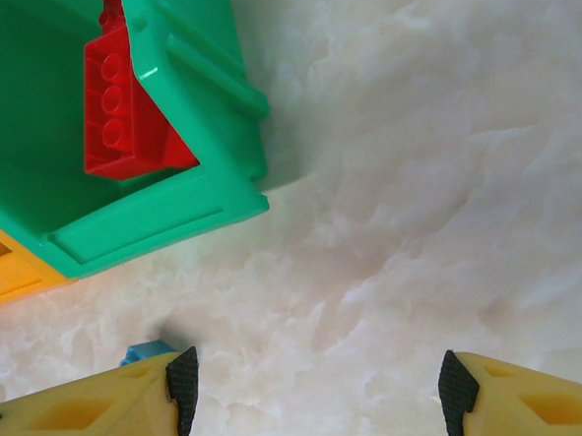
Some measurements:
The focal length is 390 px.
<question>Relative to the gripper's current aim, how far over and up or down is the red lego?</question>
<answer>left: 7.7cm, up: 3.3cm</answer>
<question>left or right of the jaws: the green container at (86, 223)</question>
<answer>left</answer>
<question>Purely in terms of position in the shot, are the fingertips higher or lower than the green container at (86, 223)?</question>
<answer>lower</answer>
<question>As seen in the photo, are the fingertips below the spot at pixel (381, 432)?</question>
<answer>no</answer>
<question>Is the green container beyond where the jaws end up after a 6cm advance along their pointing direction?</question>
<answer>yes</answer>
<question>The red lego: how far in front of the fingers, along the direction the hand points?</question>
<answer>9.3cm</answer>
